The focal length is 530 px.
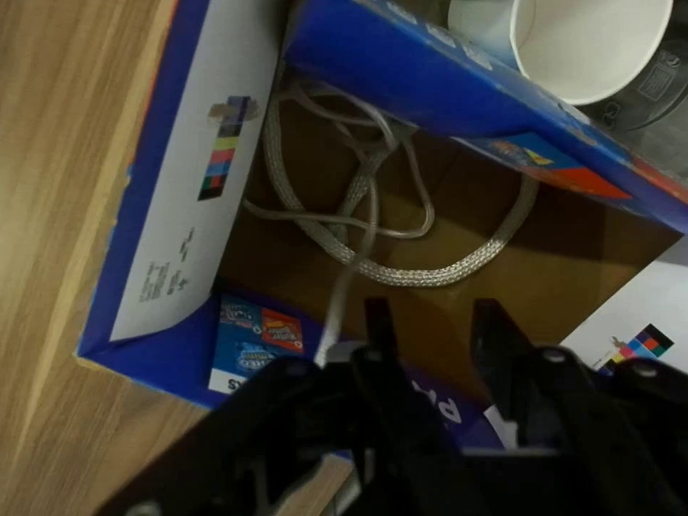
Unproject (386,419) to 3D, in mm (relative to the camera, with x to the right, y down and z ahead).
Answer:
(8, 29, 95)

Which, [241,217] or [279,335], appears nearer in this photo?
[279,335]

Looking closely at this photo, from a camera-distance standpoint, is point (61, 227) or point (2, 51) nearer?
point (2, 51)

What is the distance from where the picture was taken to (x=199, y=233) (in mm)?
210

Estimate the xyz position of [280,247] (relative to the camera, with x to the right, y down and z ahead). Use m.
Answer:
(-0.053, -0.009, 0.437)

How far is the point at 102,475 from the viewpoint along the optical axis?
54.5 centimetres

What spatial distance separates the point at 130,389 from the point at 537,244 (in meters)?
0.389

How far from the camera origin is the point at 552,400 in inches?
4.02

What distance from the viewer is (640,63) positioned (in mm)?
284

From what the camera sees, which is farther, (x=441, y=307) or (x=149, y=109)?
(x=441, y=307)

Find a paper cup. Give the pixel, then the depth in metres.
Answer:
(584, 50), 0.320 metres

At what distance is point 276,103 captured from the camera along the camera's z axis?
0.383 metres

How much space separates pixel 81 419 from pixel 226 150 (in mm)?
427

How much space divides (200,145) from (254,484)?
12.1 centimetres

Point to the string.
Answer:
[359,264]

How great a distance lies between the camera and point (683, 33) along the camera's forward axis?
0.338m

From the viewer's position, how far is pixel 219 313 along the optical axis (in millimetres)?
257

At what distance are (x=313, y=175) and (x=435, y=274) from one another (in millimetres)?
132

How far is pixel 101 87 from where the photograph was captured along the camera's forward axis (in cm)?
37.4
